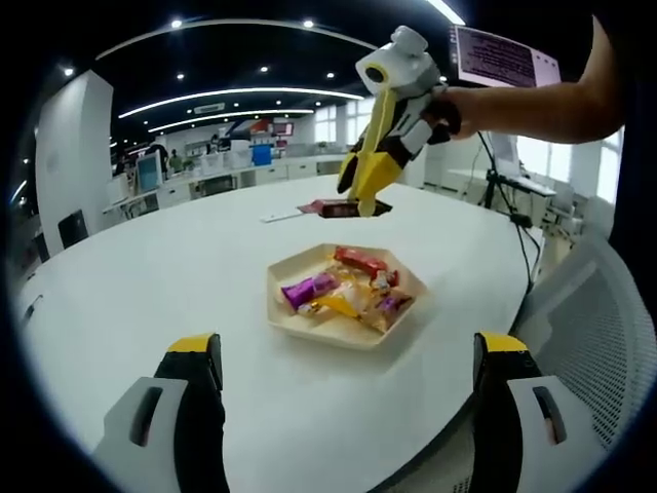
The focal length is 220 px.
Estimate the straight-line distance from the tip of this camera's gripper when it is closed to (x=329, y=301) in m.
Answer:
0.134

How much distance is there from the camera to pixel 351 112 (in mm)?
5357

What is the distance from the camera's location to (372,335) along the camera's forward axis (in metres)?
0.231

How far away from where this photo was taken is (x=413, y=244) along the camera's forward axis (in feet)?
1.489

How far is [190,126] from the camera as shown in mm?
4759

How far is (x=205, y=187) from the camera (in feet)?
8.859

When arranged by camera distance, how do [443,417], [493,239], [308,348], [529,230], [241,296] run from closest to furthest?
[443,417] < [308,348] < [241,296] < [493,239] < [529,230]

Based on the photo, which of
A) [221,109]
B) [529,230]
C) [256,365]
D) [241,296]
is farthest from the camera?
[221,109]

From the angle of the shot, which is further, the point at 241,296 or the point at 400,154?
the point at 241,296

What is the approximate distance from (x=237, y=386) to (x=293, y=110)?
23.037ft

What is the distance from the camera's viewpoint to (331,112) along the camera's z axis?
5.577 metres

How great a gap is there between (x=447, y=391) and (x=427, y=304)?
0.139 m

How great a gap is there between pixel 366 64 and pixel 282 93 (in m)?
6.496

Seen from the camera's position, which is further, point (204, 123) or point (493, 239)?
point (204, 123)

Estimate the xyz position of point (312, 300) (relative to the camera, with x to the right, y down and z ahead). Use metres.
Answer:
(-0.038, 0.070, 0.268)

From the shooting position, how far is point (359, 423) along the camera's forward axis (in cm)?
14.0

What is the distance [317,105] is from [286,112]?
0.966 m

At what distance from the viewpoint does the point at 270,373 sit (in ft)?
0.608

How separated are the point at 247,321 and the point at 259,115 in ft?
23.094

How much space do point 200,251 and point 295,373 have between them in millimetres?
380

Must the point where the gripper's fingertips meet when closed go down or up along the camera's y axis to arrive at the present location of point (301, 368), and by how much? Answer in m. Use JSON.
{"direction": "down", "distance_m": 0.077}

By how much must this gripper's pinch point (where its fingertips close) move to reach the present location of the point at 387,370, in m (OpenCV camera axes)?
(0.049, 0.078, 0.068)

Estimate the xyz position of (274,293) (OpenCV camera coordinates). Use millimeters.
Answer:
(-91, 65, 276)

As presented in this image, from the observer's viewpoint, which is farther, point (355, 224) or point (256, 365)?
point (355, 224)

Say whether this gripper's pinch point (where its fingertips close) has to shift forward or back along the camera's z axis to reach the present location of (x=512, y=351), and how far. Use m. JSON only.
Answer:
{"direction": "back", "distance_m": 0.056}

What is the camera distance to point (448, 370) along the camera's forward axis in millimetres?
183

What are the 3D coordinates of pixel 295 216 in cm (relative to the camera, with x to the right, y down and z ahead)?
(-13.8, -8.4, 61.8)
